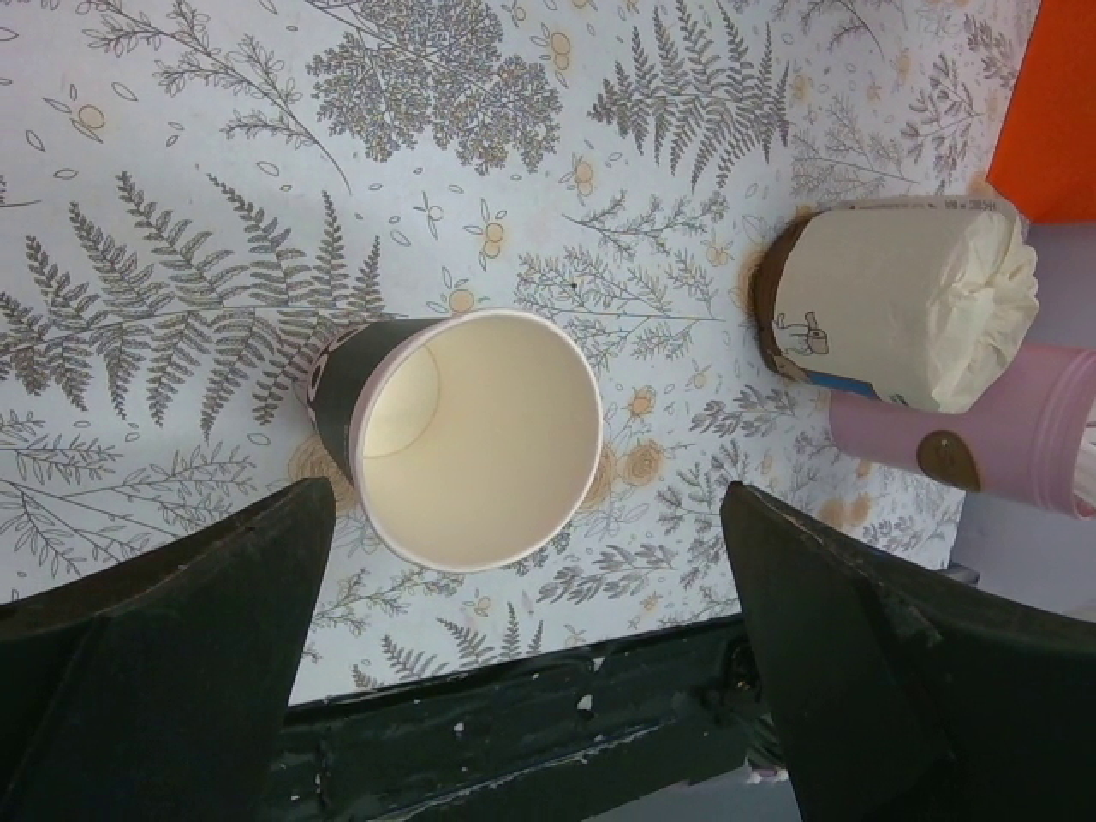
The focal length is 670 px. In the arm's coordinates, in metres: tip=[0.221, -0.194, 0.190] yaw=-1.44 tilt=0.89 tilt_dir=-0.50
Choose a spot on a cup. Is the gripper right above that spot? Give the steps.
Cup: pixel (458, 420)
Spot straight below the gripper: (325, 406)
Gap right in the image ≈ 0.065 m
Gap up in the image ≈ -0.015 m
Image right, in the arm's axes = (cos(yaw), sin(yaw)) = (cos(-1.44), sin(-1.44)) = (0.130, -0.991)
Image up, in the arm's axes = (-sin(yaw), cos(yaw)) = (0.991, 0.130)
Move = gap right · image right + gap up · image up = 0.065 · (0.130, -0.991) + (-0.015) · (0.991, 0.130) = (-0.006, -0.066) m
New position = tip + move = (0.221, -0.194) + (-0.006, -0.066) = (0.215, -0.260) m
Distance to move = √((-0.006)² + (-0.066)²) = 0.066 m
Lined up (within 0.02 m)? 0.066 ≥ 0.02, so no
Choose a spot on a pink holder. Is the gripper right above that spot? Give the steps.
Pink holder: pixel (1014, 446)
Spot straight below the gripper: (325, 406)
Gap right in the image ≈ 0.382 m
Gap up in the image ≈ -0.049 m
Image right, in the arm's axes = (cos(yaw), sin(yaw)) = (cos(-1.44), sin(-1.44)) = (0.130, -0.991)
Image up, in the arm's axes = (-sin(yaw), cos(yaw)) = (0.991, 0.130)
Move = gap right · image right + gap up · image up = 0.382 · (0.130, -0.991) + (-0.049) · (0.991, 0.130) = (0.001, -0.385) m
New position = tip + move = (0.221, -0.194) + (0.001, -0.385) = (0.222, -0.579) m
Distance to move = √(0.001² + (-0.385)²) = 0.385 m
Lined up (within 0.02 m)? 0.385 ≥ 0.02, so no
